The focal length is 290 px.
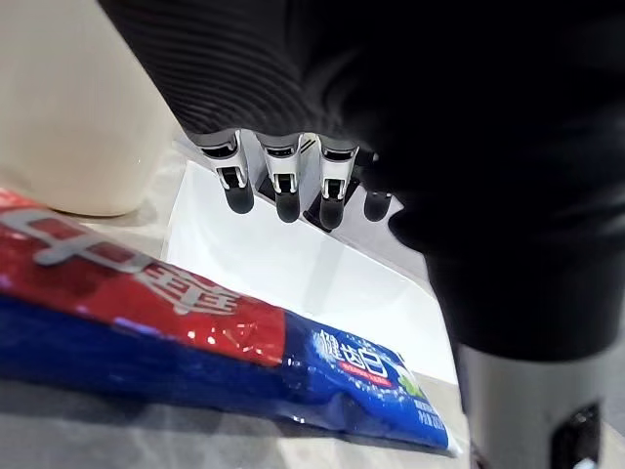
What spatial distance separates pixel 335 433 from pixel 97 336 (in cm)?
9.0

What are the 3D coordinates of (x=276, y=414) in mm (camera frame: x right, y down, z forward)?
(-15, 60, 104)

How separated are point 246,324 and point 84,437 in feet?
0.162

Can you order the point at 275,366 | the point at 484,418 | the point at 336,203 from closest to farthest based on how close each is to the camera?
the point at 484,418
the point at 275,366
the point at 336,203

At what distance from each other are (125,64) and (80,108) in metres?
0.026

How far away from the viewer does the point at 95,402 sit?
0.261ft

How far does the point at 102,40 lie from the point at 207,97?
0.229ft

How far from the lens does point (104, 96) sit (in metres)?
0.120

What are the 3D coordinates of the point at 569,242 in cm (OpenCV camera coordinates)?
(4.0, 0.0, 4.7)

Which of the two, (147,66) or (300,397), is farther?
(300,397)

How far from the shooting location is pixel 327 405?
0.109 meters

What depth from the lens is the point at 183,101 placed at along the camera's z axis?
0.263ft

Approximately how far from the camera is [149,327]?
0.086 m

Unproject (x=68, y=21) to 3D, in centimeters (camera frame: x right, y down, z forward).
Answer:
(-8.7, -7.7, 10.0)

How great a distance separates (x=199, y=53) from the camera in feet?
0.208

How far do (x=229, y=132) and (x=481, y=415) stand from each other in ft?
0.360

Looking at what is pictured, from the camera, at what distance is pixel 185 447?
0.273ft

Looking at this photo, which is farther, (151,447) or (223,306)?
(223,306)

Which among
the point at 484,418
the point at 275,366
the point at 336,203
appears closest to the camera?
the point at 484,418

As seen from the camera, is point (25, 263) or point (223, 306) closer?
point (25, 263)

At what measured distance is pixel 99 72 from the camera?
4.50 inches

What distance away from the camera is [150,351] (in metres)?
0.084
